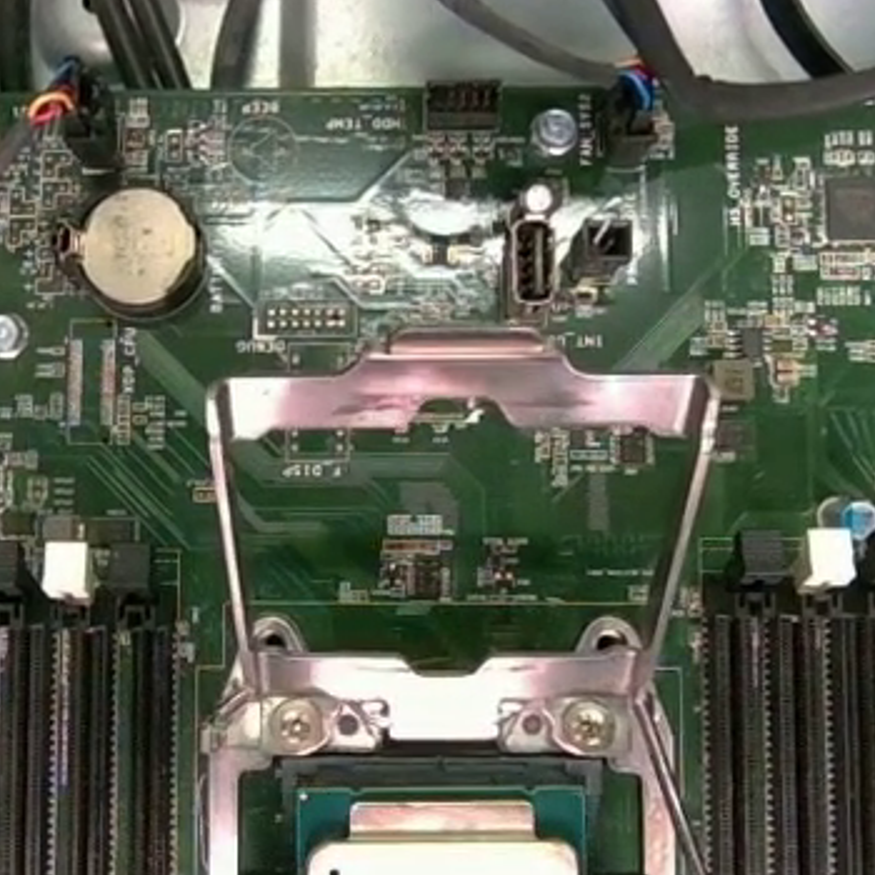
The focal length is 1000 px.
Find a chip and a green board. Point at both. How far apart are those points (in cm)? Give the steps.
Chip: at (856, 198), depth ≈ 16.8 cm
Green board: at (801, 251), depth ≈ 16.8 cm
Difference in the image plane ≈ 1.3 cm
Depth difference = 16.8 − 16.8 = 0.0 cm
Total distance = √(difference in the image plane² + depth difference²) = √(1.3² + 0.0²) = 1.3 cm
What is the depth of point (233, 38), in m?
0.19
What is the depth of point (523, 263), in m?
0.16
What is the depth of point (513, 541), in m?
0.17
